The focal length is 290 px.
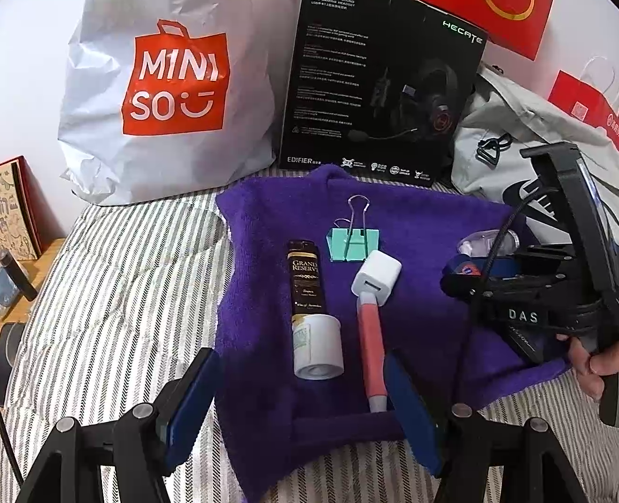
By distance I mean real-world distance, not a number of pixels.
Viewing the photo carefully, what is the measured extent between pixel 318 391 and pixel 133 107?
0.24 meters

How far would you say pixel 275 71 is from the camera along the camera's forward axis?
25.3cm

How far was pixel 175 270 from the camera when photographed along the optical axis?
209 mm

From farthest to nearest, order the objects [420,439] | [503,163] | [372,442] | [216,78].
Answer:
[503,163]
[216,78]
[372,442]
[420,439]

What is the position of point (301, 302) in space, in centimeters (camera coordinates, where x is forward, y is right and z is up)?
(18.9, -0.5, -3.3)

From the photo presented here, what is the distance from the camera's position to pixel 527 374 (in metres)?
0.14

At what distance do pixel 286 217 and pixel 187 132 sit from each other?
112 millimetres

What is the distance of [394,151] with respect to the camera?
32.3 centimetres

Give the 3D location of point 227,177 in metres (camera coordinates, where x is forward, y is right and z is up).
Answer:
(0.278, -0.083, 0.076)

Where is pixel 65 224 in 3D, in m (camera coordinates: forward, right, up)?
(0.421, -0.485, 0.068)

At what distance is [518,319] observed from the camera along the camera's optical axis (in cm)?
14.1

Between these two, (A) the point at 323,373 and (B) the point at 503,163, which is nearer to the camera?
(A) the point at 323,373

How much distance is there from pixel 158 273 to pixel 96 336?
7.1 centimetres

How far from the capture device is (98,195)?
23.5cm

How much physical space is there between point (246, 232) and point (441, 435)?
0.565ft

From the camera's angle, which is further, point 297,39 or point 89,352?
point 297,39

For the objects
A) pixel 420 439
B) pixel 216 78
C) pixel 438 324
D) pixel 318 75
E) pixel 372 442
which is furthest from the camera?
pixel 318 75

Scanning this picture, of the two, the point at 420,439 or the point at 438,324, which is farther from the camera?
the point at 438,324

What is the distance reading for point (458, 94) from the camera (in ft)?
0.88

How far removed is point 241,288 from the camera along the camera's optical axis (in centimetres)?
16.3

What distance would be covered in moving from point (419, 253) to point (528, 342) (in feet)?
0.43

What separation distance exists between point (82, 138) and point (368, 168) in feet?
1.04

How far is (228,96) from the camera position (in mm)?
195
